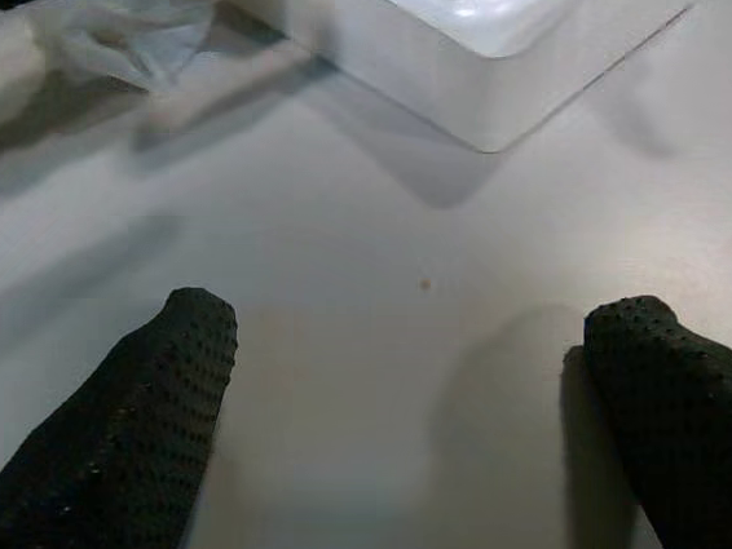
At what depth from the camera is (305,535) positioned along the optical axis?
0.09 meters

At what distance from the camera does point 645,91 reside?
0.14 m

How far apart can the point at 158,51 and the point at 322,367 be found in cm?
13.7

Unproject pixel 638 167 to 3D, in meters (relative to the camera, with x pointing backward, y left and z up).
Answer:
(-0.121, -0.064, 0.025)

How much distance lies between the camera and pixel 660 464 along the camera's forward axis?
0.07m

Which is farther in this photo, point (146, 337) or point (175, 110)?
point (175, 110)

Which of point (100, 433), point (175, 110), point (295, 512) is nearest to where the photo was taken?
point (100, 433)

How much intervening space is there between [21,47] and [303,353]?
0.19 metres

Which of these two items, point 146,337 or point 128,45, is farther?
point 128,45

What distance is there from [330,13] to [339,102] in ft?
0.09

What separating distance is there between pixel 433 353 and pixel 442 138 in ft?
0.20

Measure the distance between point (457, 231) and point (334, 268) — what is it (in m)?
0.03

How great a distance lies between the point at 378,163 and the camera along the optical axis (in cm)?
13.4

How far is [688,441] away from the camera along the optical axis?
0.07 metres

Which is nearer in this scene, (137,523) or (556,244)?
(137,523)

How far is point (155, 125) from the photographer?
158 mm

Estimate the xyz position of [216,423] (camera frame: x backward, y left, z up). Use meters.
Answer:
(-0.099, 0.028, -0.028)

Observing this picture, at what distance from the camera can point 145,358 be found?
0.07 meters

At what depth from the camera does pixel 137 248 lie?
12.9 centimetres

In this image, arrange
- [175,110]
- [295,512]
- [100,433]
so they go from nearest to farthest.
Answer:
[100,433] < [295,512] < [175,110]

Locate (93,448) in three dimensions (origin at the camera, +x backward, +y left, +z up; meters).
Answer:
(-0.058, 0.030, -0.019)

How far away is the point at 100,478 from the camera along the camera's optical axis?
0.188 ft

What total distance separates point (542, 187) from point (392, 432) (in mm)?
67
